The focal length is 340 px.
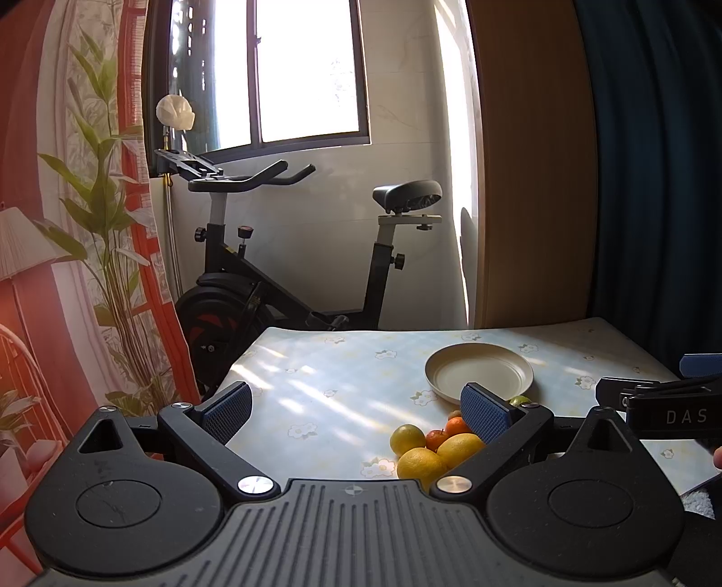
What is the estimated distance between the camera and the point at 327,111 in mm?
1276

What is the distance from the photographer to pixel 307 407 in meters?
0.532

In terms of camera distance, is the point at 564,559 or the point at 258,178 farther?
the point at 258,178

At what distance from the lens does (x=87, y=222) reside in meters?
0.553

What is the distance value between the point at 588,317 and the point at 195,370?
1397 mm

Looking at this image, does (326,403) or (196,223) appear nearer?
(326,403)

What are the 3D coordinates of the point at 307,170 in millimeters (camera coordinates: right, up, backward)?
(-177, 495, -1152)

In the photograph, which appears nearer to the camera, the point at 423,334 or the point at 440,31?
the point at 423,334

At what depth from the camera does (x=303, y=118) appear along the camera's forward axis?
1.298 m

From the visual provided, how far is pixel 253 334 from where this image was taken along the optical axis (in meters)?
1.163

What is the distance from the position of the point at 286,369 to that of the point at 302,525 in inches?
24.37

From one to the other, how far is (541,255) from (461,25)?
0.603 m

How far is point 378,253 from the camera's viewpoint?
1053 millimetres

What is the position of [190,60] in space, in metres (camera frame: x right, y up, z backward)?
(-0.823, 1.219, -1.193)

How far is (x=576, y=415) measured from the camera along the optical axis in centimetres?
42.5

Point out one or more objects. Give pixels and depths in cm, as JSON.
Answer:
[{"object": "plate", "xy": [479, 373], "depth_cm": 57.1}, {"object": "lemons", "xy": [419, 465], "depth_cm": 33.8}]

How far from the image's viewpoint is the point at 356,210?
1.285 m

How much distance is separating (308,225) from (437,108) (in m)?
0.697
